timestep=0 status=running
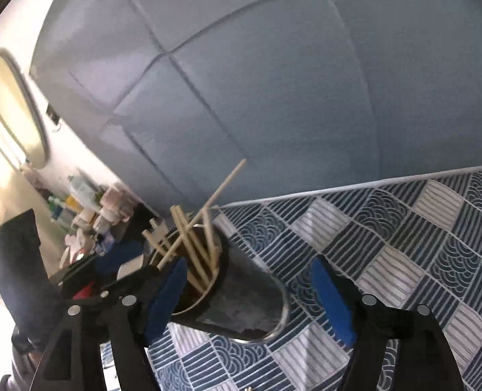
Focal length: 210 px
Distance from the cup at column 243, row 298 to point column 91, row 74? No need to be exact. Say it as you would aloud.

Four hundred twenty-five millimetres

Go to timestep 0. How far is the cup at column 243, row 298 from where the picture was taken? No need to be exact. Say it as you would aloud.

One hundred seventy-seven millimetres

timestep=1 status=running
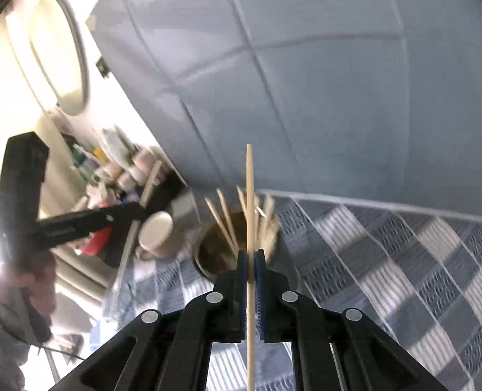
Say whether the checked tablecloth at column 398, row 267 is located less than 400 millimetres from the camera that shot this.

Yep

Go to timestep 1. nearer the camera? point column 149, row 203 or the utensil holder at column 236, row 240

The utensil holder at column 236, row 240

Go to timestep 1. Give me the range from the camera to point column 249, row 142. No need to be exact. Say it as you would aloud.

Three hundred ninety-seven millimetres

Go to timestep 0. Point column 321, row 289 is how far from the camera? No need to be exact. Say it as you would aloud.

Ninety-three millimetres

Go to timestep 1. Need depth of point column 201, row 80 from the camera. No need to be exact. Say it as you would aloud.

Three hundred twenty-eight millimetres

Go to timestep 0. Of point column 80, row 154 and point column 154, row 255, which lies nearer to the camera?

Point column 154, row 255

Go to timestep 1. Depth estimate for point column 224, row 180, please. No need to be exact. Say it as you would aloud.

Five hundred thirty-six millimetres

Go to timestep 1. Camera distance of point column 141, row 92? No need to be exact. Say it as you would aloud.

Four hundred sixteen millimetres

